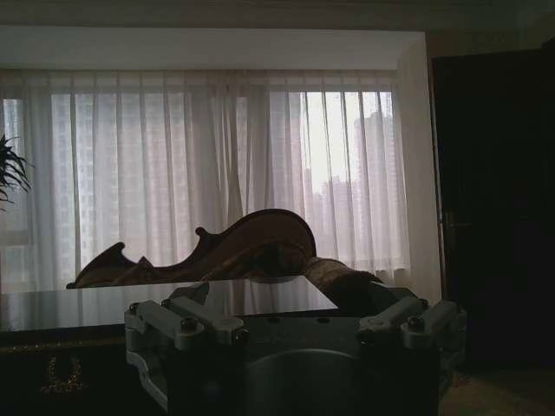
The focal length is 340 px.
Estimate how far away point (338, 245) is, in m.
3.02
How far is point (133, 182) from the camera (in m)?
2.84
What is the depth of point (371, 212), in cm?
306.8
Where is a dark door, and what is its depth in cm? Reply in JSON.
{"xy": [494, 209], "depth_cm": 205.9}
